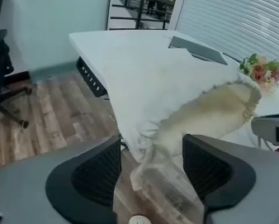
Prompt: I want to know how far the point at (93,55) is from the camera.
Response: 0.248 m.

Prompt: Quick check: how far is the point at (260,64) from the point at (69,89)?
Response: 1.419 m.

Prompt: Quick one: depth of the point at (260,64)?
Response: 0.258 m.

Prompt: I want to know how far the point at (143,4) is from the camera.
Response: 1.506 m.

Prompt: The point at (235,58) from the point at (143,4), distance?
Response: 1.849 m.

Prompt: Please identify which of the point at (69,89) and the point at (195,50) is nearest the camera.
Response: The point at (195,50).

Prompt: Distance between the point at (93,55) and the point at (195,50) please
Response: 0.345 m.

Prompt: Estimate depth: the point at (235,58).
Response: 0.467 m.

